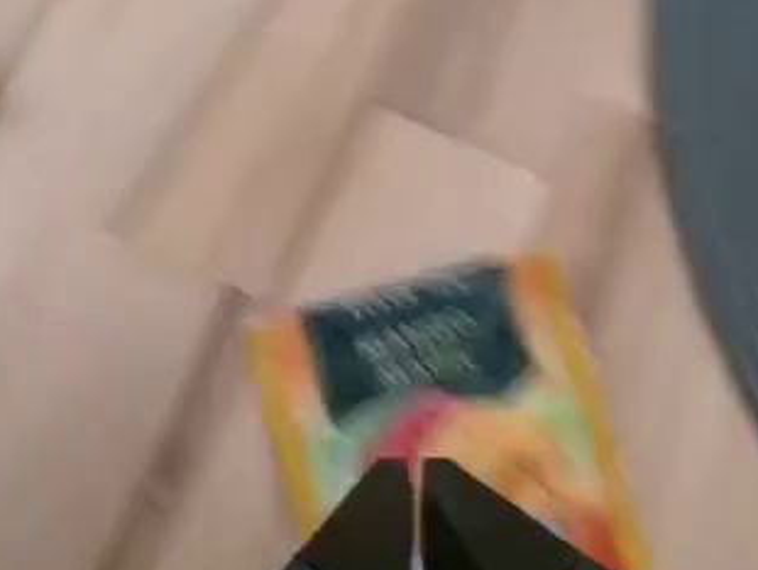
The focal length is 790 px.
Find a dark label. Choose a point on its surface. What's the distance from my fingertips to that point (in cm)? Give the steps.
Where the fingertips would meet: pixel (419, 500), depth ≈ 11.0 cm
Dark label: pixel (424, 333), depth ≈ 16.1 cm
Forward = object depth - fingertip depth = 16.1 - 11.0 = 5.1 cm
Right of the fingertips ≈ 0.6 cm
Down from the fingertips ≈ -2.5 cm
Distance = sqrt(forward^2 + right^2 + down^2) = sqrt(5.1^2 + 0.6^2 + (-2.5)^2) = 5.7 cm
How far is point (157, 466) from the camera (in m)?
0.149
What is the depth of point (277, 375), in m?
0.155
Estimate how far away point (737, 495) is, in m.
0.165
